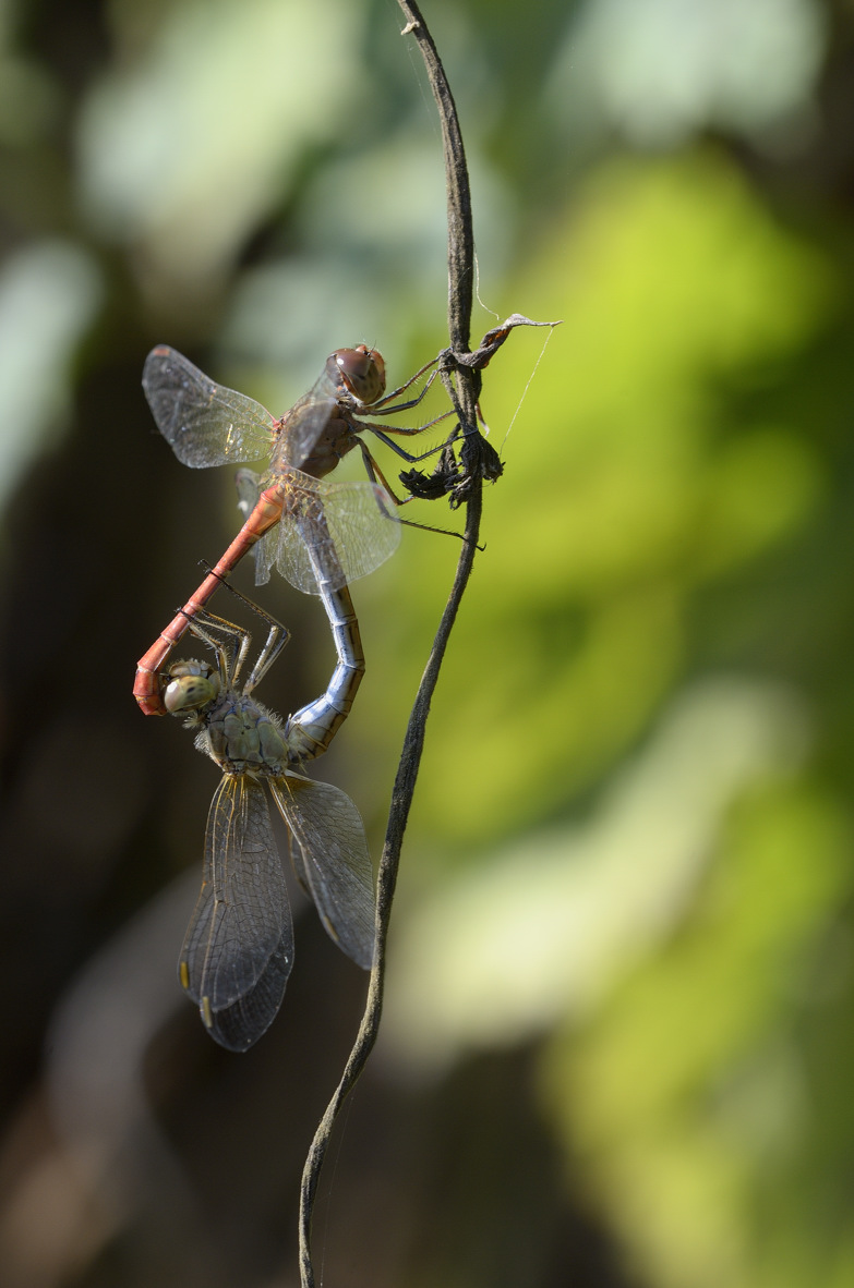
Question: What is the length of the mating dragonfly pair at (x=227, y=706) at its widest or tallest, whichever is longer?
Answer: 68 mm

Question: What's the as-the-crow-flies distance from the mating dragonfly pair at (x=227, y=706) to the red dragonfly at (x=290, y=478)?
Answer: 23 mm

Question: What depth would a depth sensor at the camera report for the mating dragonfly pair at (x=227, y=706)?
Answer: 109 mm

